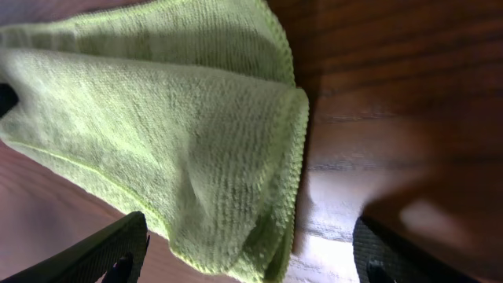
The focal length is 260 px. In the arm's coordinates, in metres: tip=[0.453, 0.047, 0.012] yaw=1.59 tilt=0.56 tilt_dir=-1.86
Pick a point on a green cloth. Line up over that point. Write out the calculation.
Green cloth: pixel (159, 114)
Where the gripper would land: (248, 234)
Error right in the image ≈ -0.039 m
Error up in the image ≈ 0.043 m
Image right, in the arm's axes = (cos(yaw), sin(yaw)) = (cos(1.59), sin(1.59)) = (-0.019, 1.000)
Image up, in the arm's axes = (-sin(yaw), cos(yaw)) = (-1.000, -0.019)
Move = error right × image right + error up × image up = -0.039 × (-0.019, 1.000) + 0.043 × (-1.000, -0.019) = (-0.042, -0.040) m
New position = tip + move = (0.453, 0.047) + (-0.042, -0.040) = (0.411, 0.007) m
Distance to move = √((-0.042)² + (-0.040)²) = 0.058 m
Lined up to begin with (within 0.02 m)? 0.058 ≥ 0.02, so no
